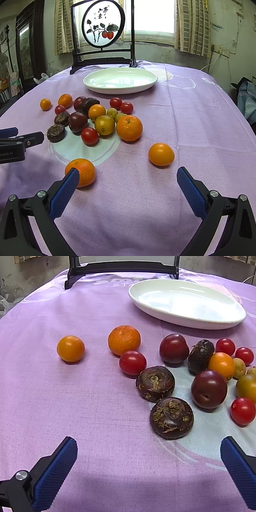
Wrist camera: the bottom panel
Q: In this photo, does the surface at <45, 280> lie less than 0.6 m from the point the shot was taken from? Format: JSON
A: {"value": false}
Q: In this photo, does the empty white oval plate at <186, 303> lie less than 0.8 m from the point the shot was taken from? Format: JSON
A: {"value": true}
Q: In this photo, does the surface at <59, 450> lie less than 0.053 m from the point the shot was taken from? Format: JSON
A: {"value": false}
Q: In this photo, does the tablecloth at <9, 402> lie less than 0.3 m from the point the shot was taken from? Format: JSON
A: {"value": true}
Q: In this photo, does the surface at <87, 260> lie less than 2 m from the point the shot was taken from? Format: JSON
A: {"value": true}
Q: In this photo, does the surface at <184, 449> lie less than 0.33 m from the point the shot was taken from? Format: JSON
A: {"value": true}
